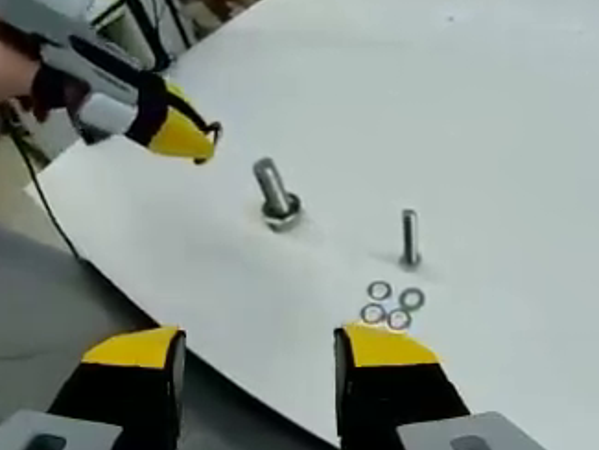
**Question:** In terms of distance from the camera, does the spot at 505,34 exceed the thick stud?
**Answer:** yes

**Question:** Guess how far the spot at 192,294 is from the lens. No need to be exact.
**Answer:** 33 cm

